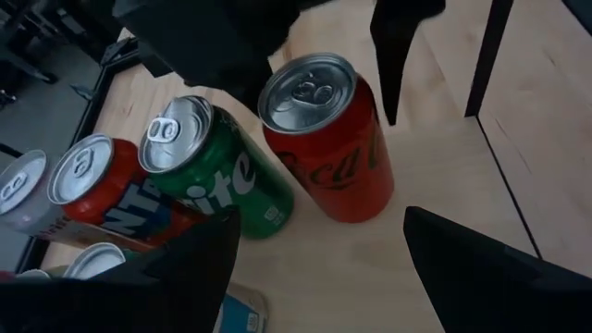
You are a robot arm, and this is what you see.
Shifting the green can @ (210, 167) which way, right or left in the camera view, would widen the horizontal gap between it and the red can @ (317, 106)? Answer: Left.
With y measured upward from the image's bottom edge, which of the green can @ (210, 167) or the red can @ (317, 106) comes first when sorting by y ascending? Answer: The green can.
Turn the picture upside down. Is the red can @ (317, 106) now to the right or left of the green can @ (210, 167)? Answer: Left.
